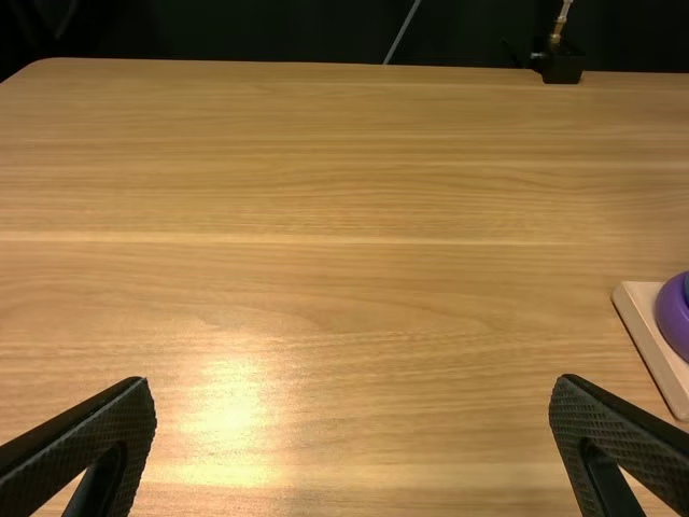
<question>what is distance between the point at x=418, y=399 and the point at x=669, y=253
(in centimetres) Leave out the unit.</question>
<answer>23.3</answer>
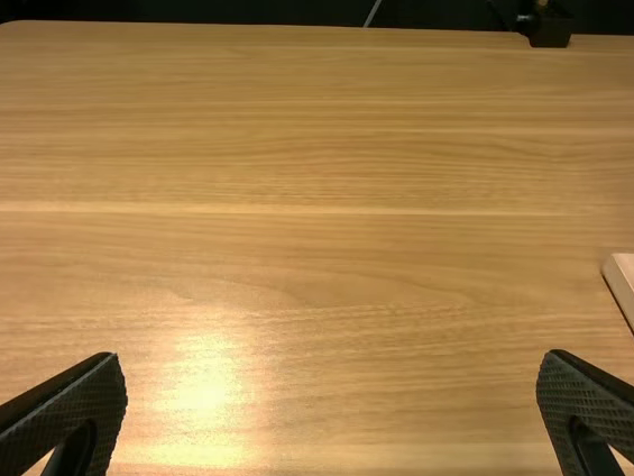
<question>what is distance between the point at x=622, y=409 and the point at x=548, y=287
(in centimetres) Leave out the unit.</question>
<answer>22.2</answer>
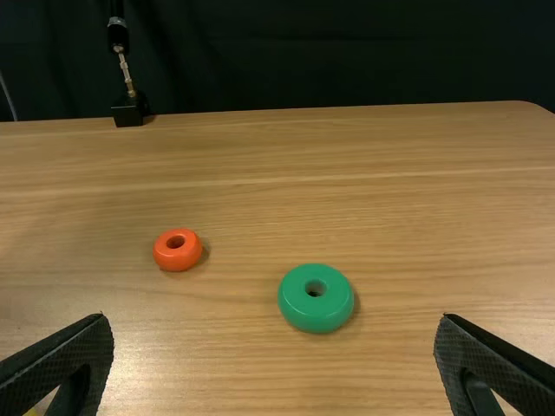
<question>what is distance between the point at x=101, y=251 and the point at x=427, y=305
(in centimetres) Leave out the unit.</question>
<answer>29.8</answer>
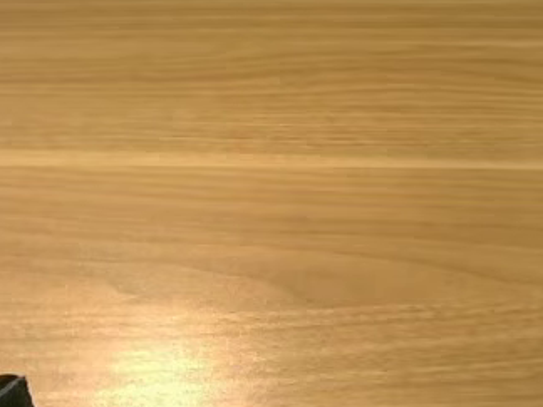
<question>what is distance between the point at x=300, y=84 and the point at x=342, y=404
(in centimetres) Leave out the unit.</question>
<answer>18.7</answer>
